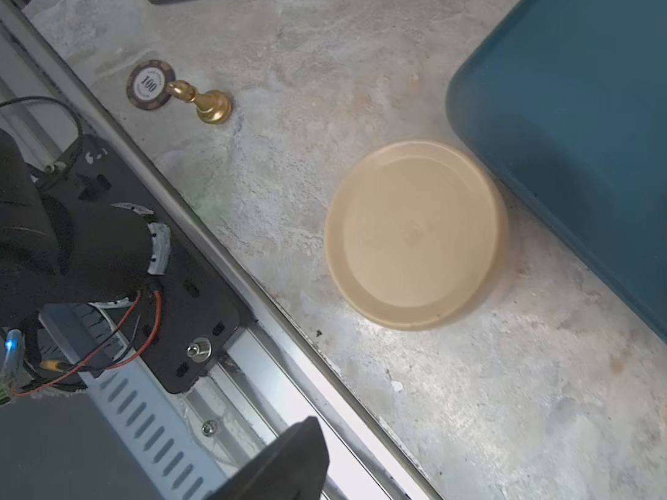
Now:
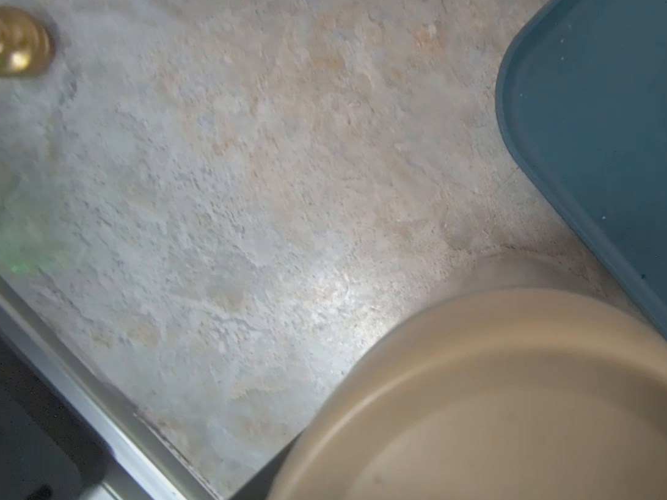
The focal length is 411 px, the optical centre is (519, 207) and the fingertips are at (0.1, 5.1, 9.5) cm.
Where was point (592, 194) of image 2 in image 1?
[503, 153]
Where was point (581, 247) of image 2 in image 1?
[500, 185]
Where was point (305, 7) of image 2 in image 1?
[351, 74]
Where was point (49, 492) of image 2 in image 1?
[223, 326]
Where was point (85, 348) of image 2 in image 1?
[240, 257]
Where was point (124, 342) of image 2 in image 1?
[259, 252]
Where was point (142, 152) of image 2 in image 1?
[271, 154]
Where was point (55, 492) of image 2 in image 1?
[225, 327]
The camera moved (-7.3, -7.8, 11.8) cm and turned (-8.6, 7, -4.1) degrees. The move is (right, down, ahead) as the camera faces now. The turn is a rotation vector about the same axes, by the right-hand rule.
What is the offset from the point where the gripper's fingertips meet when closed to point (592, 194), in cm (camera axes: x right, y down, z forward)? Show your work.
Same point in image 1: (503, 153)
Lens distortion: small
Without the rotation = (503, 153) rotated by (8.6, -7, 4.1) degrees = (457, 84)
Disparity in x = 457 − 592 = -135 px
Pixels from centre = 457 − 519 = -62 px
Depth = (focal length × move right − pixels from centre × move ahead) / disparity = (411 × (-7.3) − (-62) × 11.8) / (-135) = (-3000.3 − (-731.6)) / (-135) = -2268.7 / (-135) = 16.8 cm
Right of the camera = (x − centre x) × depth / focal length = (592 − 519) × 16.8 / 411 = 3.0 cm
Down from the camera = (y − centre y) × depth / focal length = (194 − 207) × 16.8 / 411 = -0.5 cm
Offset = (right, down, depth) − fingertips = (3.0, -0.5, 16.8) − (0.1, 5.1, 9.5) = (2.9, -5.6, 7.3) cm
Between the fingers? no
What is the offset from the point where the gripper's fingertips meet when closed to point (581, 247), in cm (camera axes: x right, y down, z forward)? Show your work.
Same point in image 1: (500, 185)
Lens distortion: small
Without the rotation = (500, 185) rotated by (8.6, -7, 4.1) degrees = (452, 118)
Disparity in x = 452 − 581 = -129 px
Pixels from centre = 452 − 519 = -67 px
Depth = (focal length × move right − pixels from centre × move ahead) / disparity = (411 × (-7.3) − (-67) × 11.8) / (-129) = (-3000.3 − (-790.6)) / (-129) = -2209.7 / (-129) = 17.1 cm
Right of the camera ≈ 2.6 cm
Down from the camera ≈ 1.5 cm
Offset = (right, down, depth) − fingertips = (2.6, 1.5, 17.1) − (0.1, 5.1, 9.5) = (2.5, -3.6, 7.6) cm
Between the fingers? no
